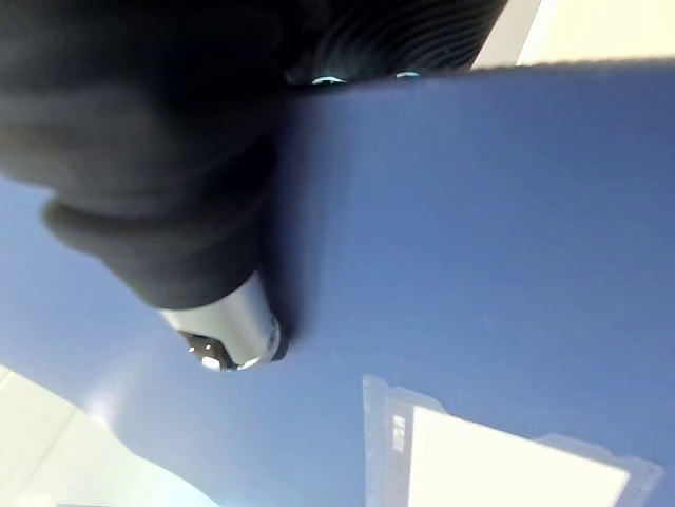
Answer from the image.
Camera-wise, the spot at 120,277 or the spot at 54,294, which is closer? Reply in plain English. Between the spot at 120,277 and the spot at 54,294, the lens is nearest to the spot at 120,277.
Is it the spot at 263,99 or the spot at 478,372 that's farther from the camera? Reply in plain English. Between the spot at 263,99 and the spot at 478,372, the one lying at greater depth is the spot at 478,372.
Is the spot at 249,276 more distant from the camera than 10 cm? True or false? false
